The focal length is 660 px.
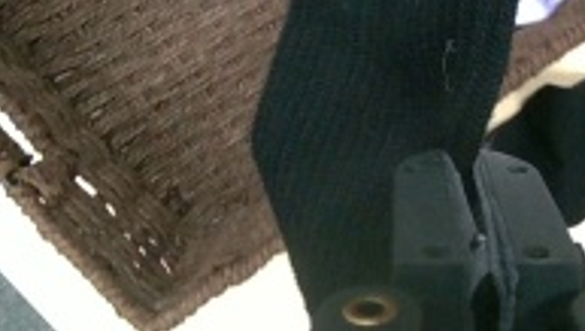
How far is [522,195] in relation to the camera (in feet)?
0.308

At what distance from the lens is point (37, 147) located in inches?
12.55

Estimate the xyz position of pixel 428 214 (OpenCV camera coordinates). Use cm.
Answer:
(1.9, 0.7, 8.9)

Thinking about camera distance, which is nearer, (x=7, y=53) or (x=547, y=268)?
(x=547, y=268)

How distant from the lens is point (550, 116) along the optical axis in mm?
378

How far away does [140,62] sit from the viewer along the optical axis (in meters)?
0.380

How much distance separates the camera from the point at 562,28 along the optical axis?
270mm

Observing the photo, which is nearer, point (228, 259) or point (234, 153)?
point (228, 259)

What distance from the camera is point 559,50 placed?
25.5cm

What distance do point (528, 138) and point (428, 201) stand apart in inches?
12.46

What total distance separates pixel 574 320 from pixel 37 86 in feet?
1.118

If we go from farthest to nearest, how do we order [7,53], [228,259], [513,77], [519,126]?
[519,126]
[7,53]
[228,259]
[513,77]

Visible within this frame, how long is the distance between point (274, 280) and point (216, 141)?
0.308 feet

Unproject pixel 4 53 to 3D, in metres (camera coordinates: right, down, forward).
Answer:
(-0.142, -0.056, 0.356)

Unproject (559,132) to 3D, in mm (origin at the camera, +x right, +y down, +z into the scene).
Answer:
(160, -20, 377)

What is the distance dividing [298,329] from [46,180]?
0.621ft

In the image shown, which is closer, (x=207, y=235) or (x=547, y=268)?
(x=547, y=268)

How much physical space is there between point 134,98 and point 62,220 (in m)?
0.114

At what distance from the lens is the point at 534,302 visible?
0.077 metres

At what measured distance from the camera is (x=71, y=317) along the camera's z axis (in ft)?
1.386

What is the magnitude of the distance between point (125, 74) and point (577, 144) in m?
0.265

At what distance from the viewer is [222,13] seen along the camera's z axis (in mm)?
373

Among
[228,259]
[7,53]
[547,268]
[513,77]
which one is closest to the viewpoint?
[547,268]
